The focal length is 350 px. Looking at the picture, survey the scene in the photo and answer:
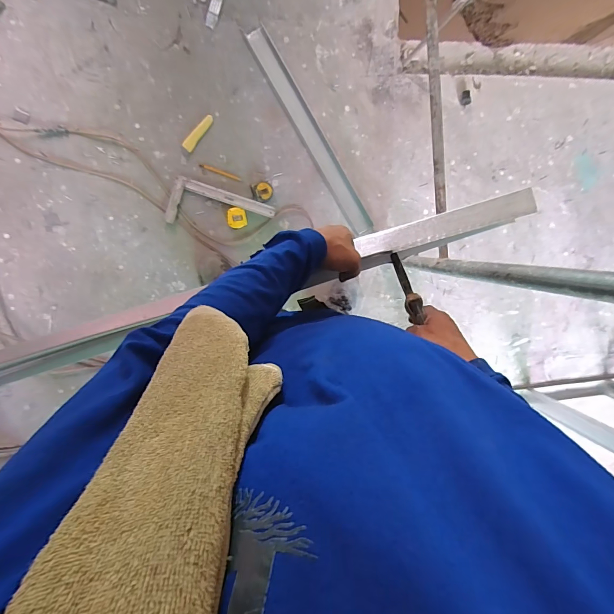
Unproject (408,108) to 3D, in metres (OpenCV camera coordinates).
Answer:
(0.346, -0.680, 1.191)

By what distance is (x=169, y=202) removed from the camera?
1.143 metres

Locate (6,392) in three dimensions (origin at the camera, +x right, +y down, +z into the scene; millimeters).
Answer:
(-999, 285, 1154)

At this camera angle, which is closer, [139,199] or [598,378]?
[139,199]

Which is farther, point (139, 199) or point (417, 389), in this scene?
point (139, 199)

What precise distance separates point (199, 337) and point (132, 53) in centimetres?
124.9

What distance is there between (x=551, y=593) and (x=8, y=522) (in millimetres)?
238

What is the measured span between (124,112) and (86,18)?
0.268 m

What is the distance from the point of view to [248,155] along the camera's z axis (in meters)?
1.167

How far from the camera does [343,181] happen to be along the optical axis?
1.211m

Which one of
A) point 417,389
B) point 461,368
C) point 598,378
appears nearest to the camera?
point 417,389

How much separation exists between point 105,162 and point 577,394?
2030 millimetres

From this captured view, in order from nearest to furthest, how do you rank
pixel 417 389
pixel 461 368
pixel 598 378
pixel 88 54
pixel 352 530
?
pixel 352 530, pixel 417 389, pixel 461 368, pixel 88 54, pixel 598 378

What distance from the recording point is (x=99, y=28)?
41.39 inches

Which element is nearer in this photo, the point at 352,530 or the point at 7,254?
the point at 352,530

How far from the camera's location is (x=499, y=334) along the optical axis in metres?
1.386

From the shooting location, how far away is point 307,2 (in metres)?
1.109

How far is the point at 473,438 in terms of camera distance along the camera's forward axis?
22.0 cm

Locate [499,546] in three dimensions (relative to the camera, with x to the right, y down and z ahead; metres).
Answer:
(0.089, 0.110, 0.160)

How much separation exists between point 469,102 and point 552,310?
0.865m

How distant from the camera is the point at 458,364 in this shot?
0.287m

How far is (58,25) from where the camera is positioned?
103.8 cm

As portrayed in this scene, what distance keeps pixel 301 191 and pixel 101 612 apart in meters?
1.205
